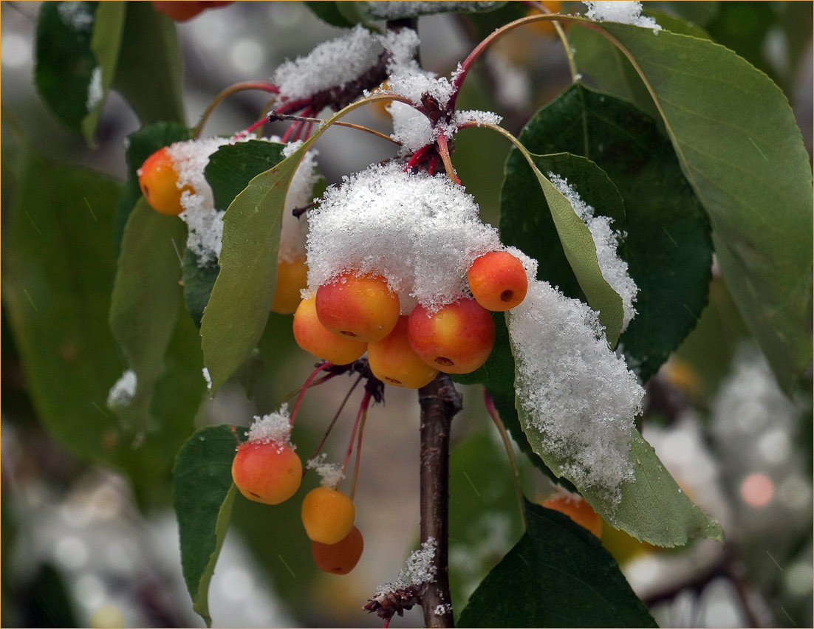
Input: For a 21 mm opening, is the red and yellow crabapple at <358, 307> narrow enough? True or false?
Output: True.
Input: how wide the thin stem at <436, 491> is? [millimeters] Reply in plain English.
Output: Something like 4 mm.
Input: Give me the direct distance from the thin stem at <436, 491> to the red and yellow crabapple at <358, 307>. [millimeters] Reply in plain English.
Output: Just about 45 mm.
Input: Planning a pinch grasp: is the green leaf at <647, 215> narrower than the 10 mm finger gap? True or false?
Output: False.
Input: How wide is the crabapple at <453, 336>, for grasping purposes? [millimeters] Reply in plain English.
Output: I'd say 11 mm.
